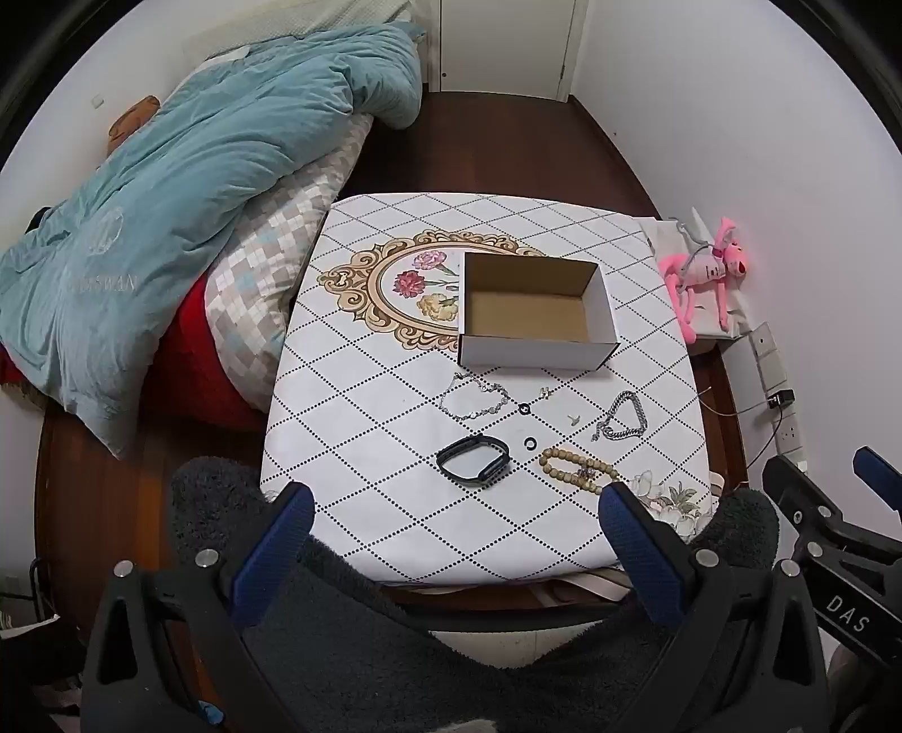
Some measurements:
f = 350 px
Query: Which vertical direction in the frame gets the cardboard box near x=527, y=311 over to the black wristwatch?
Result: down
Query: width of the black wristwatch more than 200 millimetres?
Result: nope
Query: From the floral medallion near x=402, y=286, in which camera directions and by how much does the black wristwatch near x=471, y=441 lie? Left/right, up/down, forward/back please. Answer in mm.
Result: right 90 millimetres, down 197 millimetres, back 91 millimetres
